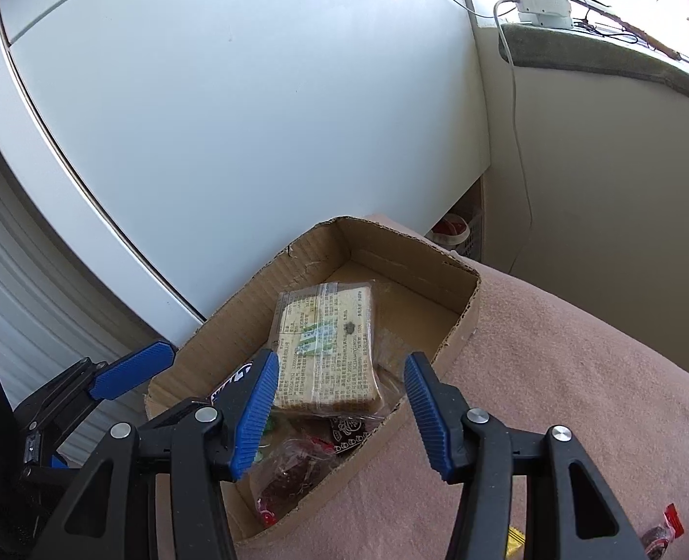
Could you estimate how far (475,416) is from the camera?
7.4cm

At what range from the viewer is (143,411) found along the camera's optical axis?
40.0 centimetres

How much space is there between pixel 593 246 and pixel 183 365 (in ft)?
2.33

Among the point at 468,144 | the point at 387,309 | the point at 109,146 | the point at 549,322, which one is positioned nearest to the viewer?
the point at 109,146

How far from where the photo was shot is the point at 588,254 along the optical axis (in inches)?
18.74

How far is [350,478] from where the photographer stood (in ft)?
0.59

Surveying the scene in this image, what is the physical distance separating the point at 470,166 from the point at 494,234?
241 millimetres

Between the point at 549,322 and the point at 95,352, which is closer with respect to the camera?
the point at 549,322

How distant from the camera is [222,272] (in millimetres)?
283

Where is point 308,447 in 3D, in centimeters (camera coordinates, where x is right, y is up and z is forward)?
(-2.3, -10.8, 17.1)

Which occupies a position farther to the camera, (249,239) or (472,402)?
(249,239)

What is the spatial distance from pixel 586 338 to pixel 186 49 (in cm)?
40.6

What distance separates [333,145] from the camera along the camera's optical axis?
0.31m

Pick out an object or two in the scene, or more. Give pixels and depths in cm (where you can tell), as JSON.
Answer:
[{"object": "pink blanket", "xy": [556, 388], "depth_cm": 17.3}, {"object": "yellow packet", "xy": [515, 544]}, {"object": "open brown cardboard box", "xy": [454, 271], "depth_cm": 21.2}, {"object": "red-tipped dark wrapper", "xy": [663, 532]}]

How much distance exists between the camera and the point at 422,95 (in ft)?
1.19

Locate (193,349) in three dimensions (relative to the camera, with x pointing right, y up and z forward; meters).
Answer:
(-0.136, -0.063, 0.242)

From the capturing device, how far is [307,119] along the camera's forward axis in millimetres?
274

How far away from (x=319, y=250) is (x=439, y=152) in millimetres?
290
